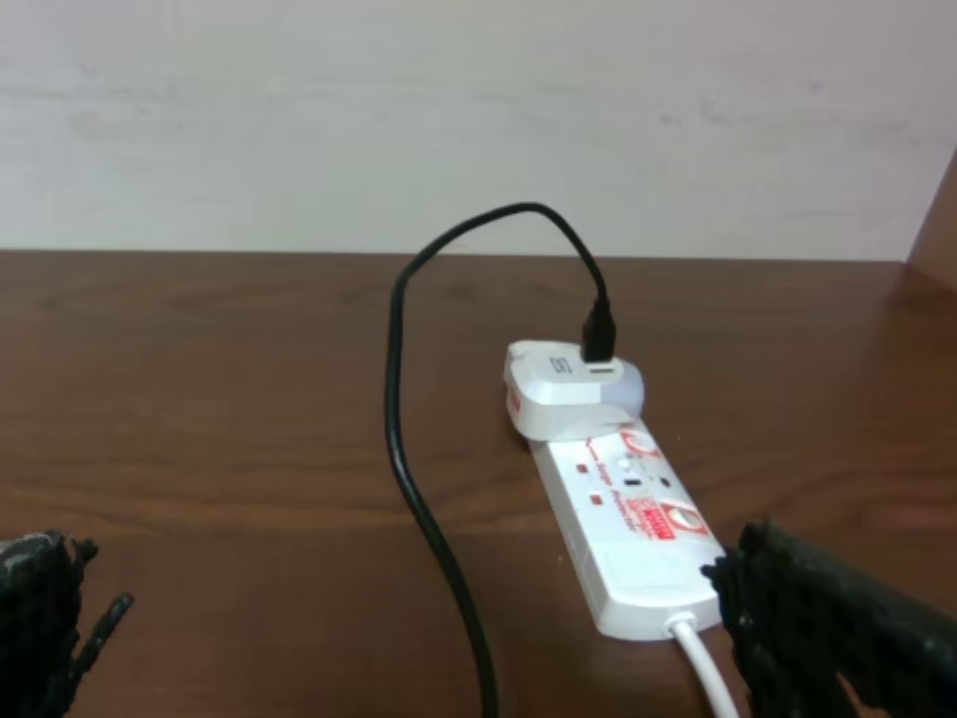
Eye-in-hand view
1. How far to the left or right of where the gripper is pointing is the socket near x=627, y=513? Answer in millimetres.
I need to move sideways to line up with the socket near x=627, y=513, and the move is 110 millimetres to the right.
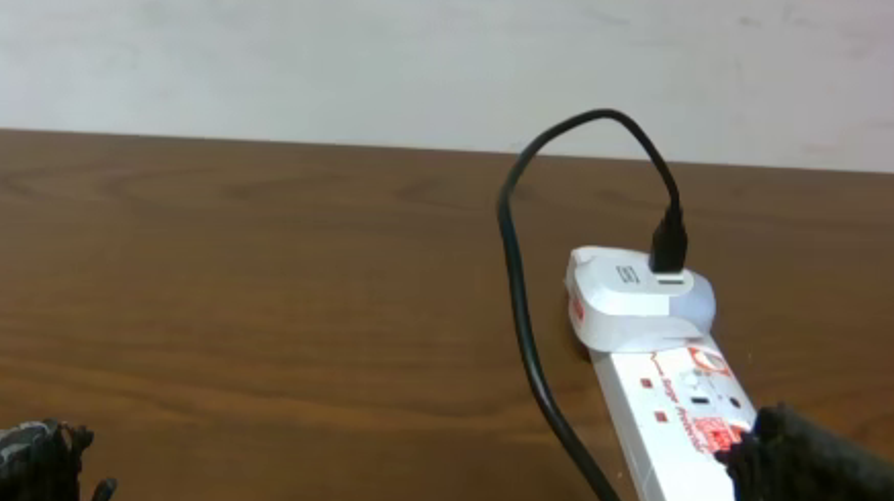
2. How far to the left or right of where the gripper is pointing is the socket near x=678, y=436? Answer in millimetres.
I need to move sideways to line up with the socket near x=678, y=436, and the move is 125 millimetres to the right.
